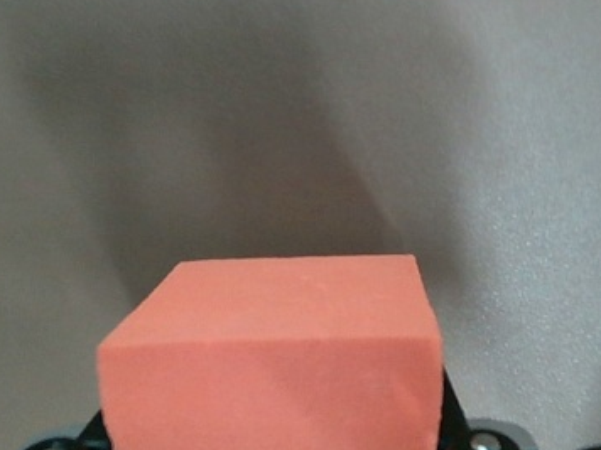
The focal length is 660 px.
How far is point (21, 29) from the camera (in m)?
0.190
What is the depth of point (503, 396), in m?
0.185
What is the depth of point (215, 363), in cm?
11.1
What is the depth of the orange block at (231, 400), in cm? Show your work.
Real span: about 5.9 cm
Endpoints: (102, 400), (439, 400)
Span in pixels = 439 - 102 = 337 px
Depth = focal length * real span / span in pixels = 660 * 5.9 / 337 = 11.6 cm
